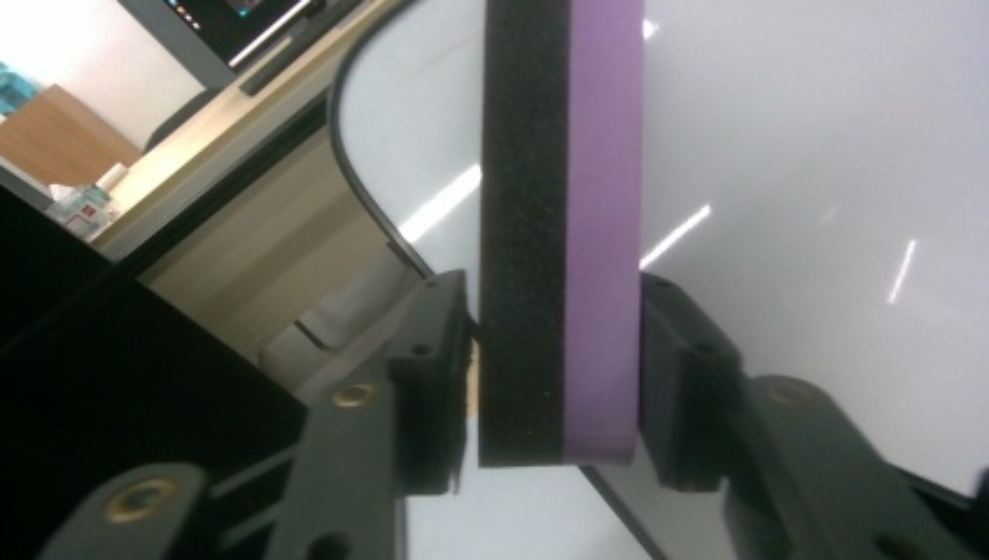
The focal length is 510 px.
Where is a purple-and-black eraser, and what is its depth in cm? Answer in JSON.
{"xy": [560, 159], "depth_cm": 8.4}
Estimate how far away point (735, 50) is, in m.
0.138
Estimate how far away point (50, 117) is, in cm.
158.9
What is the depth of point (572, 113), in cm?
8.4
